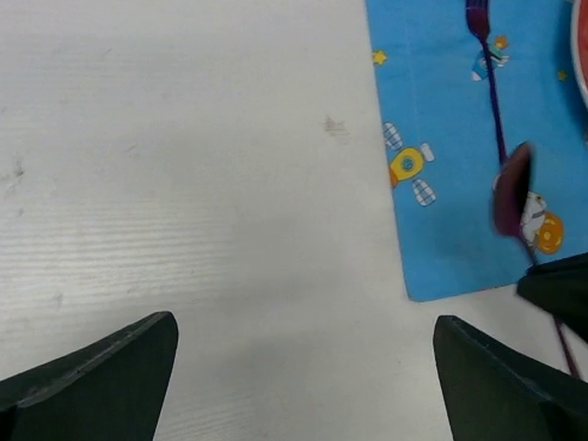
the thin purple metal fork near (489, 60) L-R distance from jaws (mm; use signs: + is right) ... 139
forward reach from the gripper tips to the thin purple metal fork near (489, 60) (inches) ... 11
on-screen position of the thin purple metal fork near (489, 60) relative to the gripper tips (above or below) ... above
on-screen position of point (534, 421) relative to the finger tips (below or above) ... below
